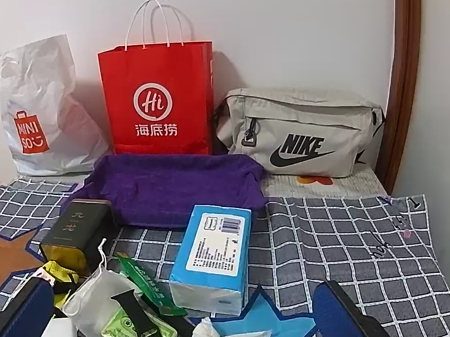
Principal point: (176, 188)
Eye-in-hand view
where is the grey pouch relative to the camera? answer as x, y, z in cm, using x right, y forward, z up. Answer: (23.1, 60.2, 12.7)
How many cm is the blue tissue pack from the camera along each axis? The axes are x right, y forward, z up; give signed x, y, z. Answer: (3.0, 36.2, -9.7)
